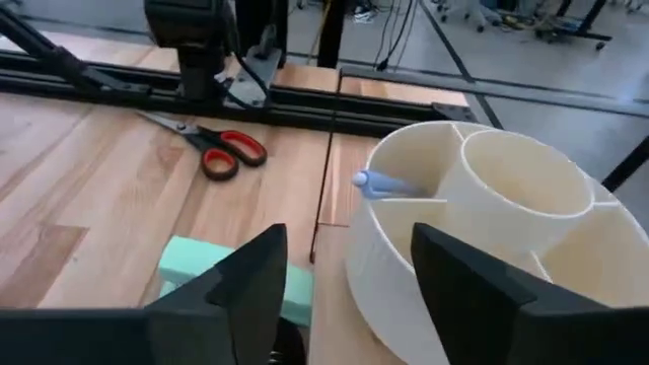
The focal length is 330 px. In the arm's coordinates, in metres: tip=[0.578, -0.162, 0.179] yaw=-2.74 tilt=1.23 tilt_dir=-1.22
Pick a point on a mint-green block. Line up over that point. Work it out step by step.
Mint-green block: at (197, 258)
Where the gripper would land: below the picture
Error right in the picture ≈ -0.080 m
Error up in the picture ≈ 0.069 m
Picture right, in the arm's axes = (cos(yaw), sin(yaw)) = (cos(-2.74), sin(-2.74)) = (-0.920, -0.391)
Picture up, in the arm's axes = (-sin(yaw), cos(yaw)) = (0.391, -0.920)
Move = error right · picture right + error up · picture up = -0.080 · (-0.920, -0.391) + 0.069 · (0.391, -0.920) = (0.101, -0.032) m
Target = tip + move = (0.578, -0.162) + (0.101, -0.032) = (0.679, -0.194) m
Distance to move = √(0.101² + (-0.032)²) = 0.106 m
Lined up before the move (within 0.02 m)? 0.106 ≥ 0.02, so no
